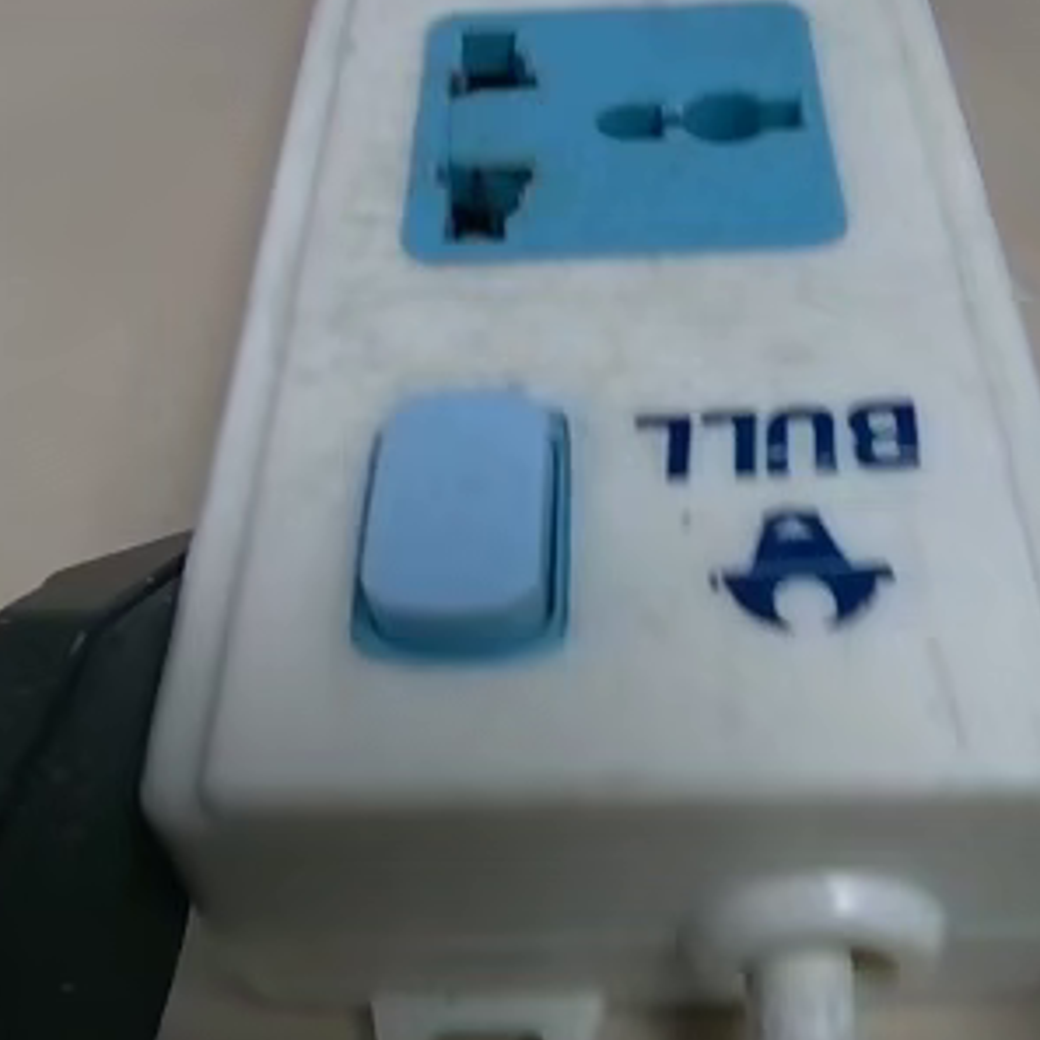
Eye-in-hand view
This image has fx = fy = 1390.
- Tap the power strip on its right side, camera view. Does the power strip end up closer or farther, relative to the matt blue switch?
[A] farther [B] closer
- [B] closer
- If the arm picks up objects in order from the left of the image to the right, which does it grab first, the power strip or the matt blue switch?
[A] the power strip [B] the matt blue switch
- [B] the matt blue switch
